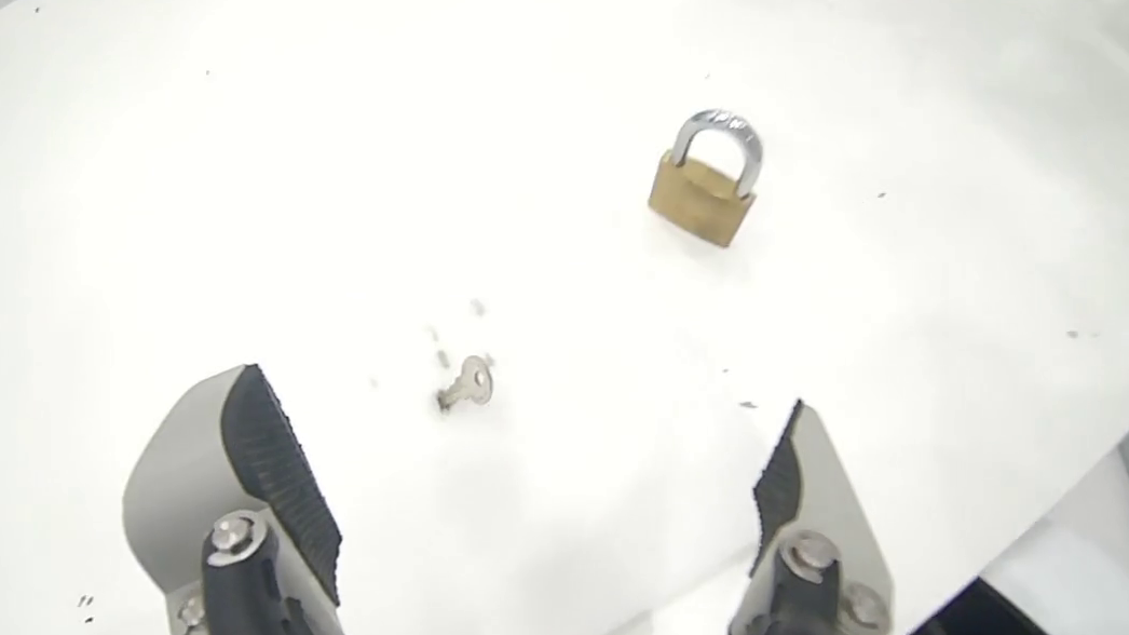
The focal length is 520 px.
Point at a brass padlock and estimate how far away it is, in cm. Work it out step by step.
Location: (694, 194)
Opposite edges: (669, 150), (753, 195)
Size in the image = sqrt((753 - 669)**2 + (195 - 150)**2) = 95 px
Physical size ~ 4.1 cm
Distance from the camera = focal length * physical size / size in the image = 520 * 4.1 / 95 = 22.4 cm
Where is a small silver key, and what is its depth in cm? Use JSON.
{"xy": [473, 384], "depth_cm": 22.1}
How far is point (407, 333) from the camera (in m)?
0.232
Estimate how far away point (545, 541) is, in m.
0.206
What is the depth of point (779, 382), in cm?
22.7
